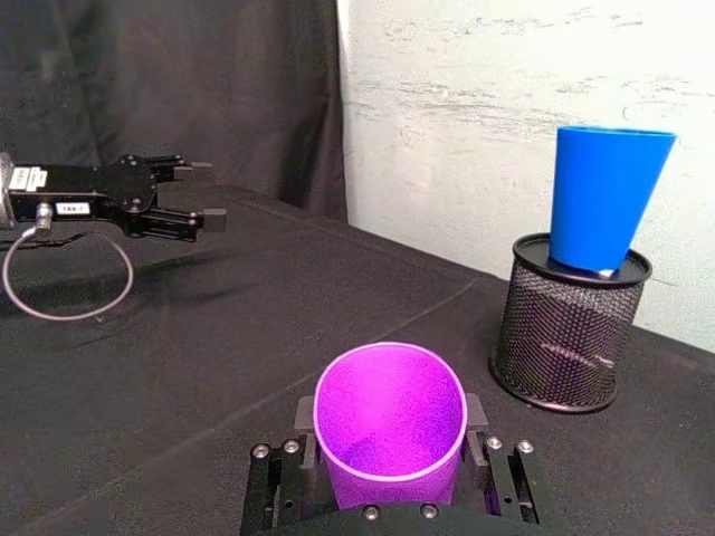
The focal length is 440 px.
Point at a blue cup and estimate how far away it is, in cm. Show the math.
Pixel: (609, 168)
Edges: (605, 271), (617, 129)
Size in pixels = √((617 − 605)² + (271 − 129)²) = 143 px
True size ≈ 8.5 cm
Distance = focal length × true size / size in pixels = 440 × 8.5 / 143 = 26.2 cm
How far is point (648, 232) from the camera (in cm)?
60.7
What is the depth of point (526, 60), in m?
0.672
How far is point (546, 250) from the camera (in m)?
0.301
